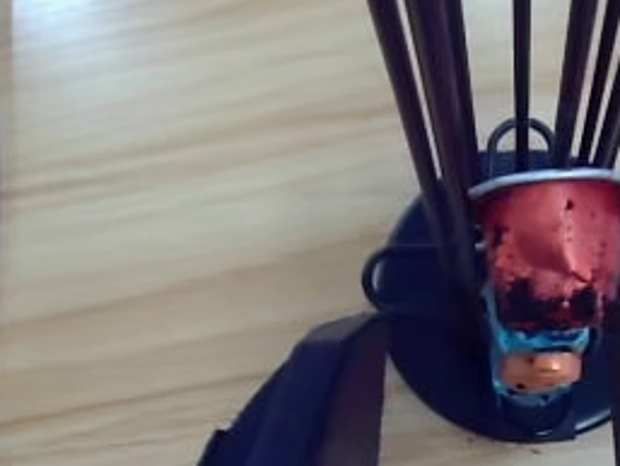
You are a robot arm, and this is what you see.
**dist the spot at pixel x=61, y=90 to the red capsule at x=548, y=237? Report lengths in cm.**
25.7 centimeters

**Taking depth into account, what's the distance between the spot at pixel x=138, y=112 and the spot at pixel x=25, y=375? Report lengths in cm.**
11.2 centimeters

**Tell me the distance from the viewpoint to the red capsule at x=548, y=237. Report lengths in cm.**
12.9 centimeters

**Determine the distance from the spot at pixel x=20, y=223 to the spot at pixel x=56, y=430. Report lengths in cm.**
8.5 centimeters

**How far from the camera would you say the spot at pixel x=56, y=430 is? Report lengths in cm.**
28.3 centimeters

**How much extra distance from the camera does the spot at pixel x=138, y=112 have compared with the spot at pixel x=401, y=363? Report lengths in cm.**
7.5 centimeters

